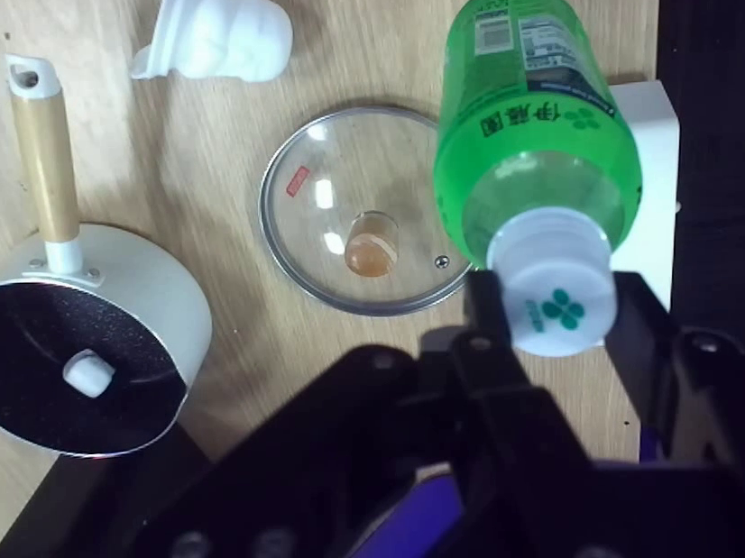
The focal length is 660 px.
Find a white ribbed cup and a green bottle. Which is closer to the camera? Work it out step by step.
White ribbed cup: at (232, 26), depth ≈ 37.2 cm
Green bottle: at (534, 79), depth ≈ 19.1 cm
Depths: 19.1 < 37.2
Closer: green bottle
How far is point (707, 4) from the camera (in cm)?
117.2
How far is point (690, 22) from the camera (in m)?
1.189
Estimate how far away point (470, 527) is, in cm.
8.6
